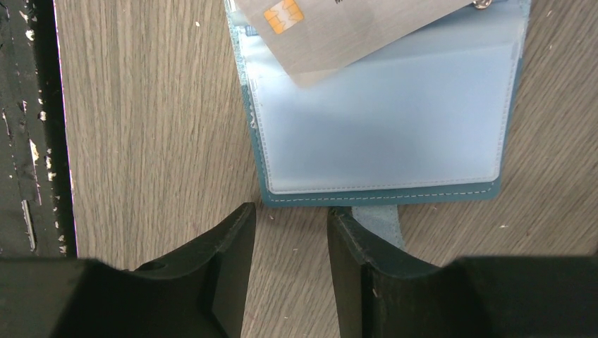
[request] Determine the axial distance between the fingertips and the card holder near (383, 136). Use centimetres.
[reply] around 0.5 centimeters
[request] How far are the pincers' tips from the white VIP card near (318, 33)? Use centimetres.
[reply] around 8.1 centimeters
[request] With respect to the gripper, is the card holder near (383, 136) located on the left or on the right?
[reply] right
